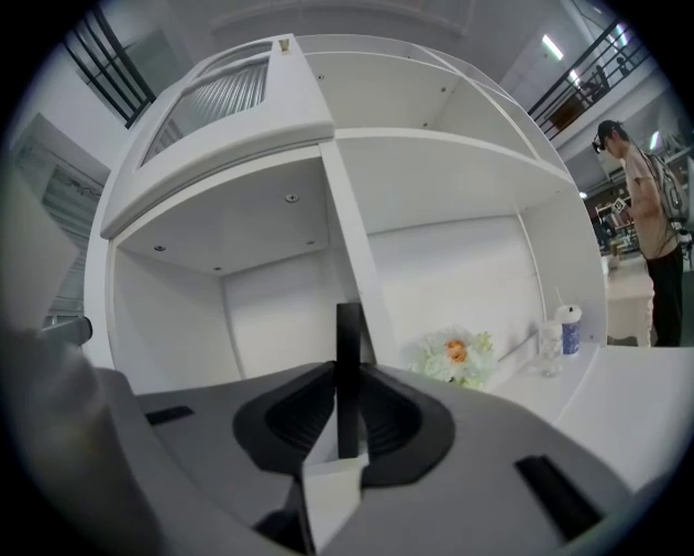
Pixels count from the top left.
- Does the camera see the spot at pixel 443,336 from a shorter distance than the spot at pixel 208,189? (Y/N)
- N
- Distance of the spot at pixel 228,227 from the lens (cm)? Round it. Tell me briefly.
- It's about 17 cm away.
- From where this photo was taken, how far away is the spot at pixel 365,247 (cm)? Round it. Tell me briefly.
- 10 cm or so.
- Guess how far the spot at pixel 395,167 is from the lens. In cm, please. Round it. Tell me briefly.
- Around 17 cm.
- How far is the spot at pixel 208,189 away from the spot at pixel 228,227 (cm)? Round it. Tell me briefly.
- The distance is about 7 cm.
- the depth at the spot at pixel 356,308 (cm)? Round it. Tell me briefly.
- 11 cm.
